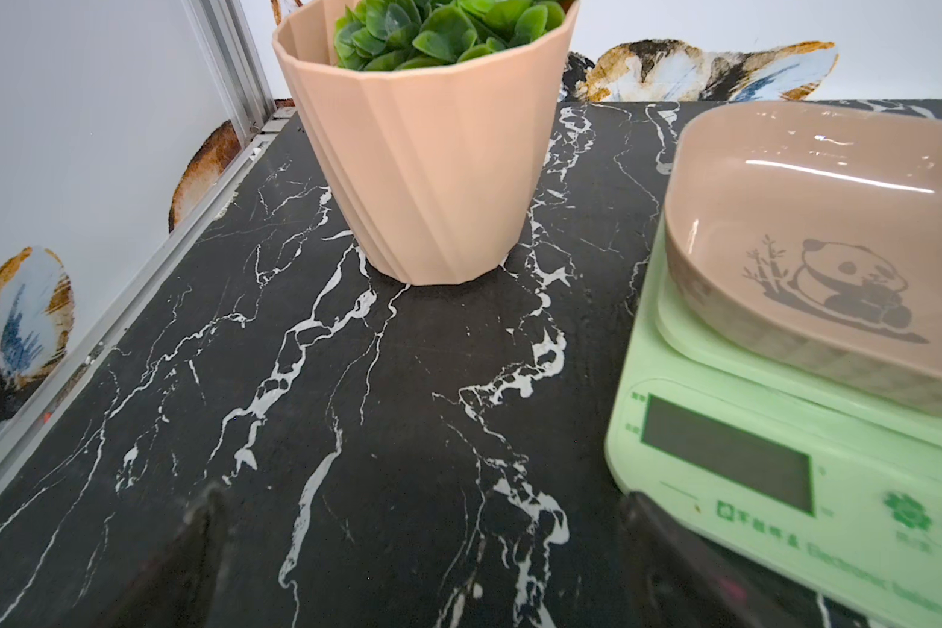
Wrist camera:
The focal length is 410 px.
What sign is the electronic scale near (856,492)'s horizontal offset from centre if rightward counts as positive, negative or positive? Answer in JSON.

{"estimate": "positive"}

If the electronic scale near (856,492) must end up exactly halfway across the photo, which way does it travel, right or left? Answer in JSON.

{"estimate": "left"}

